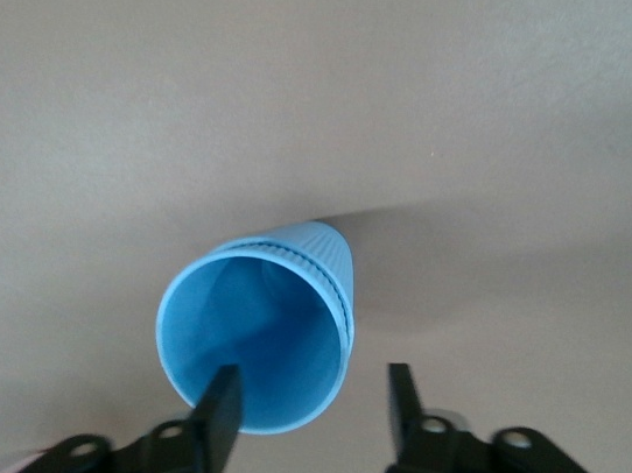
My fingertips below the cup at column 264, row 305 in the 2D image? Yes.
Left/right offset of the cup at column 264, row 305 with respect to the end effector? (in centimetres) Should be 3.5 cm to the left.
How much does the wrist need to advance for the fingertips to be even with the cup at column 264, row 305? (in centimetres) The cup at column 264, row 305 is 10.5 cm ahead.
